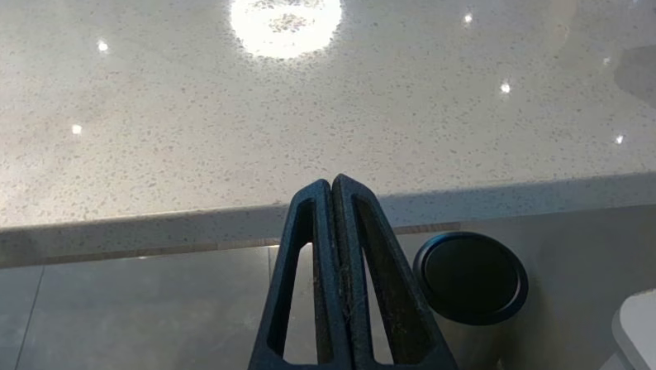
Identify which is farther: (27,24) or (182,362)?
(182,362)

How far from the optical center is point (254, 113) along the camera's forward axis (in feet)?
1.442

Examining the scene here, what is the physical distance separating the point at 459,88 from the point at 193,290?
96.3cm

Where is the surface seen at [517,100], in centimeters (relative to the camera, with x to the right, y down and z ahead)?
(15.5, -6.8, 45.1)

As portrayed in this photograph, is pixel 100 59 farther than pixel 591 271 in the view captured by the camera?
No

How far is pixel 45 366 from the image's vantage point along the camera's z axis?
1111mm

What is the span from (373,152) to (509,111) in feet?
0.400

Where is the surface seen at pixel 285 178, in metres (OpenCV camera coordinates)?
(-0.032, -0.004, 0.387)

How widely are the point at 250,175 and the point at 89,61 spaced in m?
0.231

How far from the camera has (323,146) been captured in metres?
0.412

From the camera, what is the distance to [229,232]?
1.251 ft

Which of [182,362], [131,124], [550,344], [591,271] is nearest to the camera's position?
[131,124]

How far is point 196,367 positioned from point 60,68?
809 mm

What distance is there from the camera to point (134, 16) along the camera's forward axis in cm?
55.5

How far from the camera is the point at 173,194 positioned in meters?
0.377

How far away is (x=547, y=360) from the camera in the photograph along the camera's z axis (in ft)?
3.041

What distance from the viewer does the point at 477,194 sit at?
1.270 feet

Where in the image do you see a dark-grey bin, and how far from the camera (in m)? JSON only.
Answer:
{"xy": [472, 277], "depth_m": 0.946}
